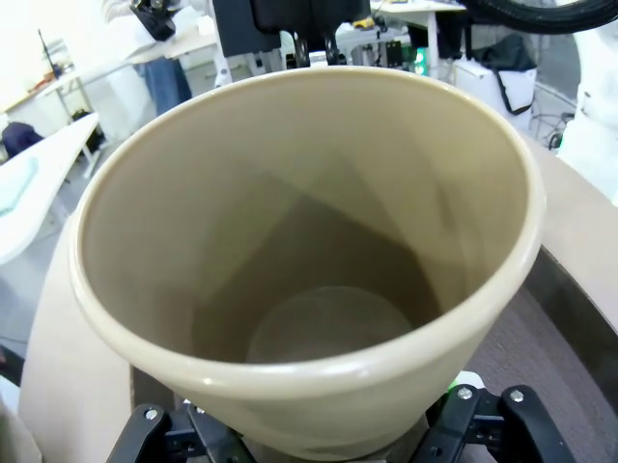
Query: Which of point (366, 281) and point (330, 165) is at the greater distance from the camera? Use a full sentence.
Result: Checking point (366, 281) against point (330, 165), the farther from the camera turns out to be point (366, 281).
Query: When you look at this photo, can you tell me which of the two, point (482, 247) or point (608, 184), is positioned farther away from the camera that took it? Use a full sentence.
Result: Checking point (482, 247) against point (608, 184), the farther from the camera turns out to be point (608, 184).
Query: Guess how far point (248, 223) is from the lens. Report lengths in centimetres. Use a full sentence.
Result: The range from the camera to point (248, 223) is 13.4 cm.
